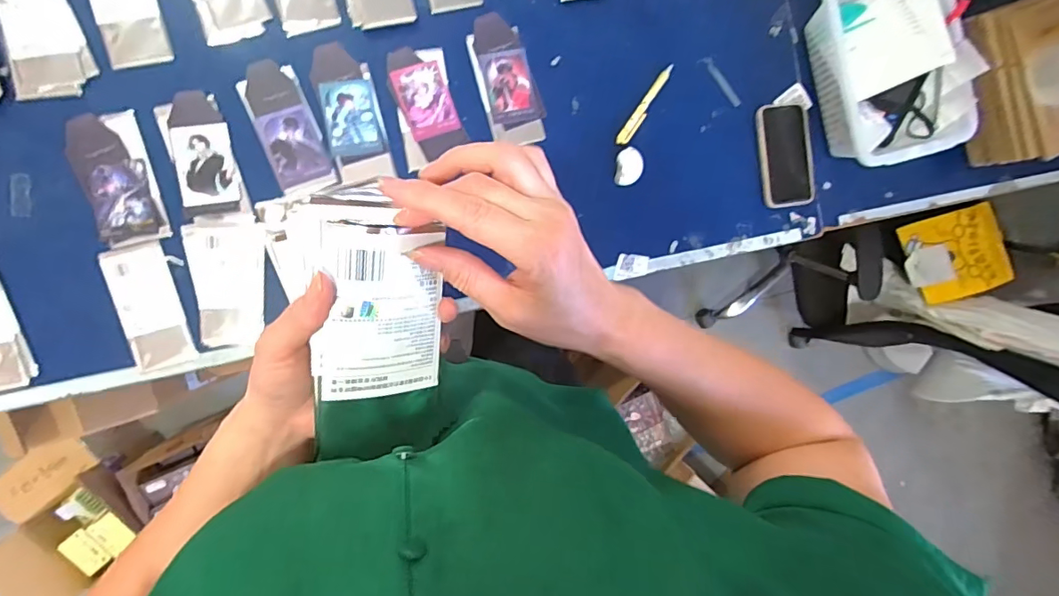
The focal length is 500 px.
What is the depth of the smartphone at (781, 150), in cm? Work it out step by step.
Edges: (779, 104), (790, 207)
Physical size parallel to the image plane ≈ 15.5 cm
Apparent size = √((790 − 779)² + (207 − 104)²) = 104 px
Distance = focal length × physical size ÷ apparent size = 500 × 15.5 ÷ 104 = 74.5 cm
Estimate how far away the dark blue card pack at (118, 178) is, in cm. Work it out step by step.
Edges: (90, 113), (132, 243)
Physical size parallel to the image plane ≈ 16.8 cm
Apparent size = √((132 − 90)² + (243 − 113)²) = 137 px
Distance = focal length × physical size ÷ apparent size = 500 × 16.8 ÷ 137 = 61.3 cm
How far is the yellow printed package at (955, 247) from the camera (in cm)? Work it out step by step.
Edges: (904, 269), (1004, 240)
Physical size parallel to the image plane ≈ 22.2 cm
Apparent size = √((1004 − 904)² + (269 − 240)²) = 104 px
Distance = focal length × physical size ÷ apparent size = 500 × 22.2 ÷ 104 = 106.7 cm
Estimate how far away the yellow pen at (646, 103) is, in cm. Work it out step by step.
Edges: (672, 63), (619, 145)
Physical size parallel to the image plane ≈ 13.9 cm
Apparent size = √((672 − 619)² + (145 − 63)²) = 98 px
Distance = focal length × physical size ÷ apparent size = 500 × 13.9 ÷ 98 = 70.9 cm
